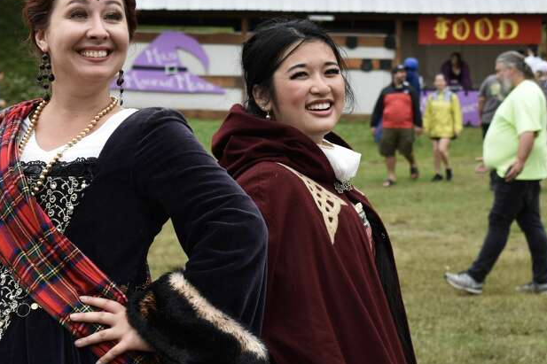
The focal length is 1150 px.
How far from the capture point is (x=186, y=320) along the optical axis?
8.79 ft

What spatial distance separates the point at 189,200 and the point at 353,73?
22447 mm

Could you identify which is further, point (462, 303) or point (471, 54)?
point (471, 54)

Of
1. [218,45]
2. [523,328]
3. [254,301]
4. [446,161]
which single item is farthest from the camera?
[218,45]

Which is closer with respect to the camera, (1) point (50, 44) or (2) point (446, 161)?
(1) point (50, 44)

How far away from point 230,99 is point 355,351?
2158 cm

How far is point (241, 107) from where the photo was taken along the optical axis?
3710 millimetres

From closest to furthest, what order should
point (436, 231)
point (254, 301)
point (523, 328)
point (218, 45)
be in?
point (254, 301), point (523, 328), point (436, 231), point (218, 45)

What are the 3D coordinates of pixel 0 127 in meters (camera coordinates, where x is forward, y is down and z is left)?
(3.01, -0.14, 0.72)

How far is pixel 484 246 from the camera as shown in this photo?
29.2ft

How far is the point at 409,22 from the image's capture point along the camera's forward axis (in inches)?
1047

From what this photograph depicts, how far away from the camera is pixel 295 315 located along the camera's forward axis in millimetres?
3224

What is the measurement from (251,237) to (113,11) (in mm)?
727

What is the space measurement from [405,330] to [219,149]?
82 centimetres

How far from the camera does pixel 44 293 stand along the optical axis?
2.70m

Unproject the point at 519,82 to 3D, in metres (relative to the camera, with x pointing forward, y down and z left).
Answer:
(8.87, -0.77, -1.90)

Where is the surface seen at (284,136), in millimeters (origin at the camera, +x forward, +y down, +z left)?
(3519, -139, -33)

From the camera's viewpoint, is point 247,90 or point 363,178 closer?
point 247,90

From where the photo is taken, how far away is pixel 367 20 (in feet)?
86.2

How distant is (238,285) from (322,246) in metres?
0.66

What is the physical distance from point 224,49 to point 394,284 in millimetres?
21353

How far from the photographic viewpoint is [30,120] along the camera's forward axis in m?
3.01

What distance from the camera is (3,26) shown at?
102ft
